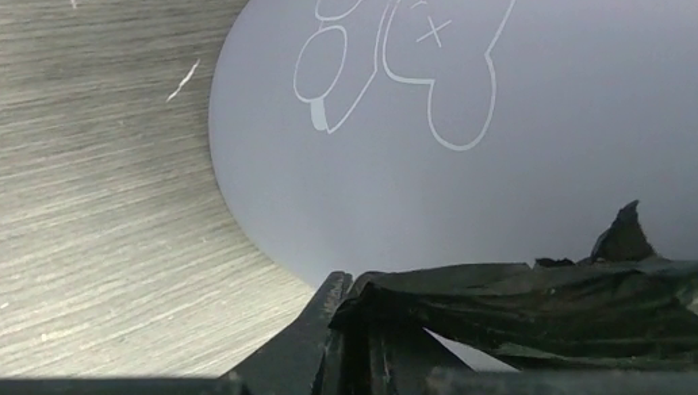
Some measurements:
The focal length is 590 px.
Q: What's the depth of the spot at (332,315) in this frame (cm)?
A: 11 cm
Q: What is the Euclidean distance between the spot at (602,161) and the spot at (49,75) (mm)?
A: 224 mm
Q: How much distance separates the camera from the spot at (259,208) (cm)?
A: 27 cm
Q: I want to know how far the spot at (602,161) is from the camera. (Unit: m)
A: 0.12 m
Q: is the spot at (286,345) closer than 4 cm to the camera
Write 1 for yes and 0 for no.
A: 0
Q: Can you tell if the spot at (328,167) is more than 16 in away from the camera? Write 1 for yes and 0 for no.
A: 0
